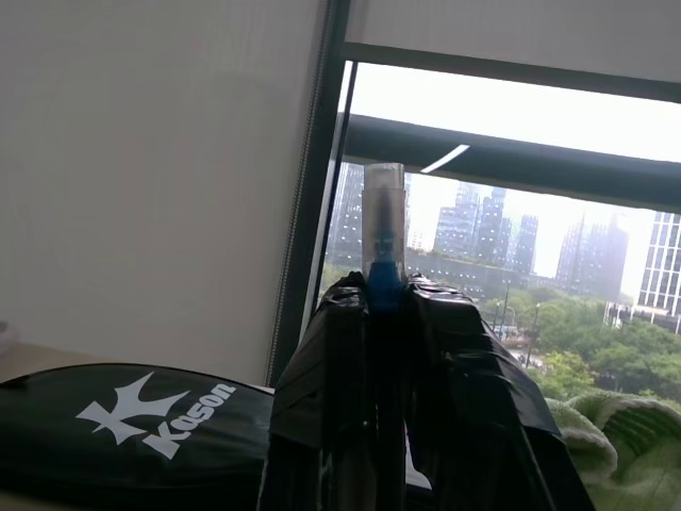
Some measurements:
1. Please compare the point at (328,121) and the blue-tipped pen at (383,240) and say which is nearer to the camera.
The blue-tipped pen at (383,240).
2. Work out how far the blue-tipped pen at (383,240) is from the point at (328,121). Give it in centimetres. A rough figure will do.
64 cm.
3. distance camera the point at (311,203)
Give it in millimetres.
722 mm.
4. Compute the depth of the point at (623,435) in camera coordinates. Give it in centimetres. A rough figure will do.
28 cm.
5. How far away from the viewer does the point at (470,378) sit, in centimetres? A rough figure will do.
6 cm.
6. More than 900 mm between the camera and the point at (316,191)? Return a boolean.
False
